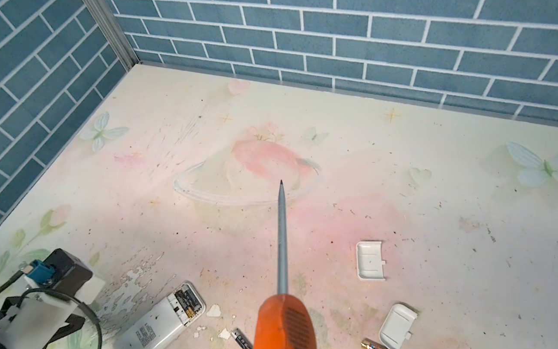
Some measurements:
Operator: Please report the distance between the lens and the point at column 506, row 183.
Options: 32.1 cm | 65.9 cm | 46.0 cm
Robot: 46.0 cm
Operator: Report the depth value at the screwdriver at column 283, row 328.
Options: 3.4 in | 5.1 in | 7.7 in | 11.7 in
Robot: 3.4 in
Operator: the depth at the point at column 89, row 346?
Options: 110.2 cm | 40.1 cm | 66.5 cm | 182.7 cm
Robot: 40.1 cm
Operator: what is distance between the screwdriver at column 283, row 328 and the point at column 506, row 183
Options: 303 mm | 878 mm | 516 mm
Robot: 516 mm
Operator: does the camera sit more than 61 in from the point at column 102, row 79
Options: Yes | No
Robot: No
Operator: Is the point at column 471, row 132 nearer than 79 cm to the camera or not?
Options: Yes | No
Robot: Yes
